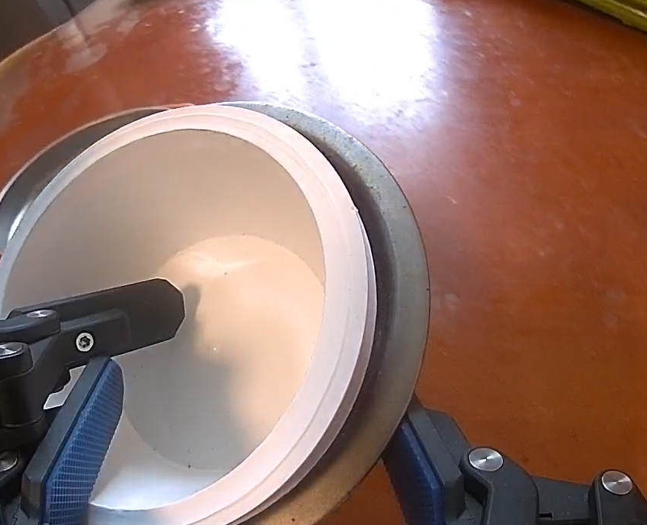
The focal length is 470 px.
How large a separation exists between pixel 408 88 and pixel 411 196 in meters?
0.094

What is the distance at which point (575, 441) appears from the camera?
0.521 ft

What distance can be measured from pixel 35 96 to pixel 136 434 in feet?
1.499

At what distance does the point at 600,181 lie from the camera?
222 mm

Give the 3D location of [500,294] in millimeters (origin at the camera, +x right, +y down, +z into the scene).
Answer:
(80, 15, 201)

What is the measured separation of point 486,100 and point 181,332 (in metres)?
0.233

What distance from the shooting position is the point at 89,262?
132 mm

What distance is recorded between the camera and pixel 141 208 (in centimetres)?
13.4

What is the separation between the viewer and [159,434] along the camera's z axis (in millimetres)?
129

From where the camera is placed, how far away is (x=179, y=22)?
1.429 ft

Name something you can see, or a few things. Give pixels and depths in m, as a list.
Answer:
- white bowl [240, 270]: 0.141 m
- grey bowl [401, 270]: 0.100 m

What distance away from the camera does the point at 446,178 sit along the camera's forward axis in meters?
0.244

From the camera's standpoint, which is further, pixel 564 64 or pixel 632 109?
pixel 564 64

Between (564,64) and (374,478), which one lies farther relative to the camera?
(564,64)

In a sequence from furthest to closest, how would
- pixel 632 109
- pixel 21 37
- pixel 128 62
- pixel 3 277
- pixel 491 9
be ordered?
1. pixel 21 37
2. pixel 128 62
3. pixel 491 9
4. pixel 632 109
5. pixel 3 277

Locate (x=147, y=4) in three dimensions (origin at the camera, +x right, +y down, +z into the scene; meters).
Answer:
(-0.210, -0.324, 0.499)

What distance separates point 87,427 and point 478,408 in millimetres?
145

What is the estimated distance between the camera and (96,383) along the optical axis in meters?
0.095
